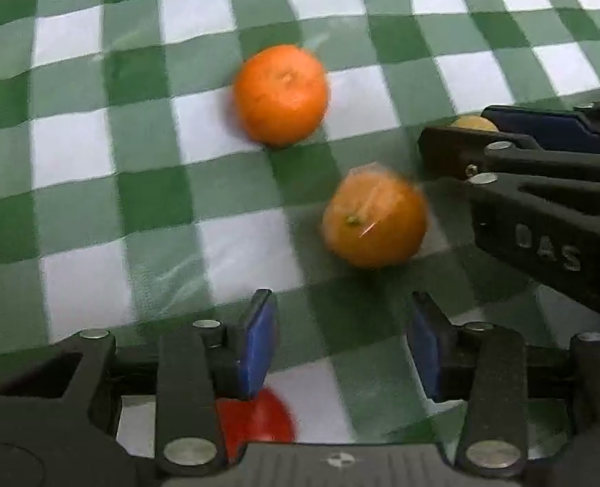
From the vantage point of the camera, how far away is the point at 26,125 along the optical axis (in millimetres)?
188

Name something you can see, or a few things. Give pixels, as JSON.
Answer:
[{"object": "lemon", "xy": [473, 123]}, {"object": "red fruit", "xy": [254, 417]}]

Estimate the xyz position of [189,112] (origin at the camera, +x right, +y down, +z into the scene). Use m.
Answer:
(-0.046, -0.053, 0.203)

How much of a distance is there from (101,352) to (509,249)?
0.096 metres

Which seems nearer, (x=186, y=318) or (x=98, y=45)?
(x=186, y=318)

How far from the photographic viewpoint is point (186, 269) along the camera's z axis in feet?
0.596

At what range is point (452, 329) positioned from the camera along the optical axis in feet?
0.347

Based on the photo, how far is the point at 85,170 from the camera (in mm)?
187

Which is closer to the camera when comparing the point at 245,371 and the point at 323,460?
the point at 323,460

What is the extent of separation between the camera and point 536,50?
239 millimetres

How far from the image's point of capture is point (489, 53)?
234 mm

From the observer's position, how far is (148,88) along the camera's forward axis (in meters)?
0.203

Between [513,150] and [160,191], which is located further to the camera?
[160,191]

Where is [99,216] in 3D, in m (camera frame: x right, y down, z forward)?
(-0.075, -0.008, 0.182)

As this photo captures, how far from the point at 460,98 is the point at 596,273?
0.148m

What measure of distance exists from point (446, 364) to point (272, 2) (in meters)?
0.194

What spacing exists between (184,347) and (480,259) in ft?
0.467

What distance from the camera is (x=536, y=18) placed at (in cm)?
24.7
